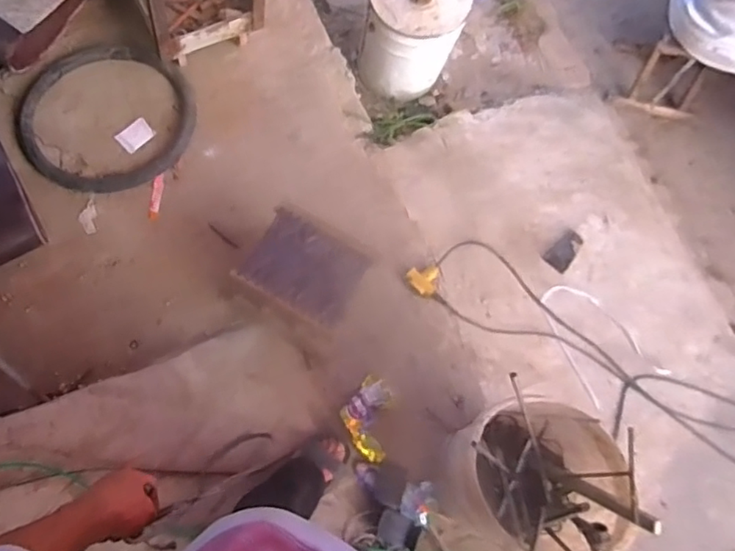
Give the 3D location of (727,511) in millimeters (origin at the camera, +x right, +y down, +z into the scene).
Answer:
(950, 638, 1787)

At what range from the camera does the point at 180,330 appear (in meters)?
1.498

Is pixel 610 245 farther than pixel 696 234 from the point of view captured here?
No

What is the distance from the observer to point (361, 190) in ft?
5.325

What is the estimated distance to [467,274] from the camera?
5.713ft

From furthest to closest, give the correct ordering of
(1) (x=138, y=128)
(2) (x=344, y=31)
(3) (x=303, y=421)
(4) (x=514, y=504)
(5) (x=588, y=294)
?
1. (2) (x=344, y=31)
2. (5) (x=588, y=294)
3. (1) (x=138, y=128)
4. (3) (x=303, y=421)
5. (4) (x=514, y=504)

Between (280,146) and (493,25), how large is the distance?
997 mm

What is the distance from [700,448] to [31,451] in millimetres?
1791

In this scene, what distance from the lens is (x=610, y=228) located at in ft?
6.289

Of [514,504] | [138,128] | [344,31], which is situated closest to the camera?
[514,504]

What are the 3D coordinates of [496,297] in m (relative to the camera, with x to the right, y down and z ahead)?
(0.352, 0.060, 1.754)

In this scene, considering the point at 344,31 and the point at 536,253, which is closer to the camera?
the point at 536,253

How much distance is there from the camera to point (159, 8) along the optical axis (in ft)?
4.705

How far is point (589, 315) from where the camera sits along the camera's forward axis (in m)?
1.793

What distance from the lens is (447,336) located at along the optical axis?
1.591 metres

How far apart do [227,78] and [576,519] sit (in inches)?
58.33

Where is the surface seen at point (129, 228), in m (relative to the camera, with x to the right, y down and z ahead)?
(-0.673, -0.133, 1.556)

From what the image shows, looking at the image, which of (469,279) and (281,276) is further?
(469,279)

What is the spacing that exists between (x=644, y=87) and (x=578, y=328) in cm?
95.2

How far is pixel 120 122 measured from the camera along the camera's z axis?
1.665m

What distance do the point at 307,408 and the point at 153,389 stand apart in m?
0.380

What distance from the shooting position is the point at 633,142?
219.5 cm

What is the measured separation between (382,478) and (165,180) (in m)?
1.006
